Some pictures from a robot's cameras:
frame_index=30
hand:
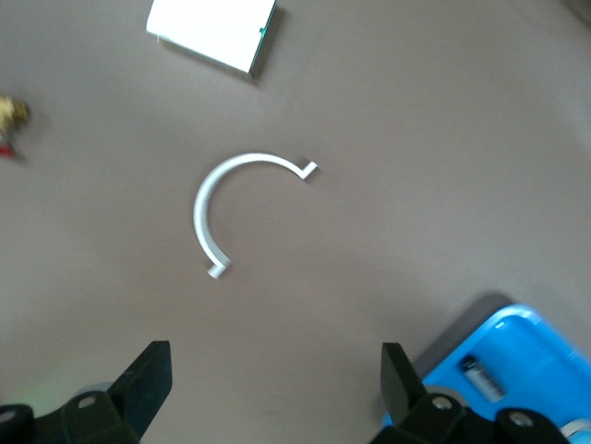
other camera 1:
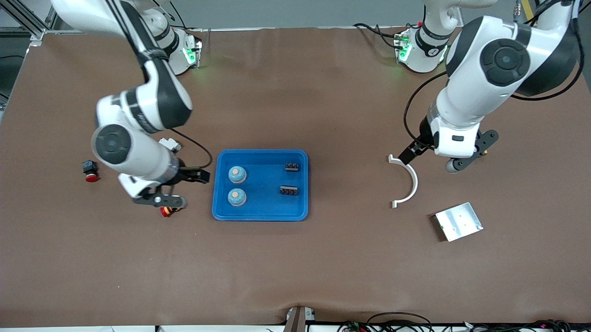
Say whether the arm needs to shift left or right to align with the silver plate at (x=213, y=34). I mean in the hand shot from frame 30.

left

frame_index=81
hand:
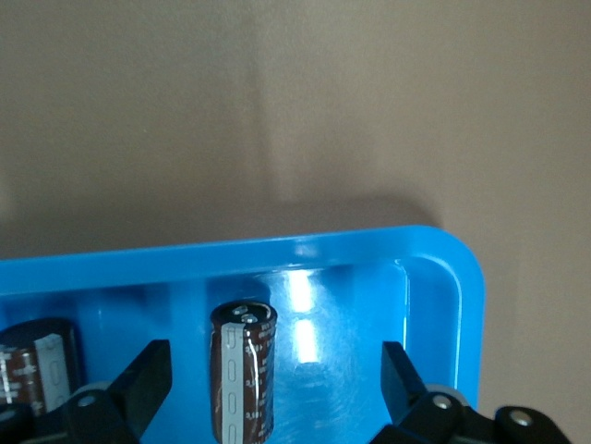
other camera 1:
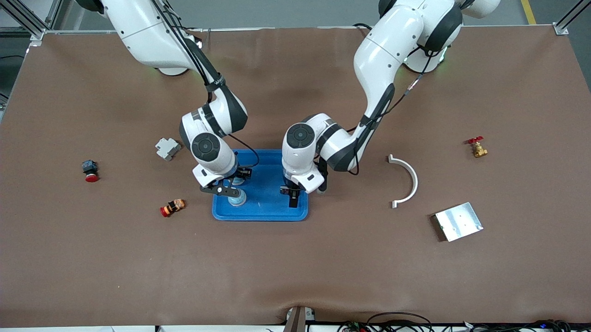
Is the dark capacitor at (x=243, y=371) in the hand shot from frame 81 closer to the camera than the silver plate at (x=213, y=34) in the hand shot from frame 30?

yes

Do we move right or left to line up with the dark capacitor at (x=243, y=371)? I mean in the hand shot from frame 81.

left

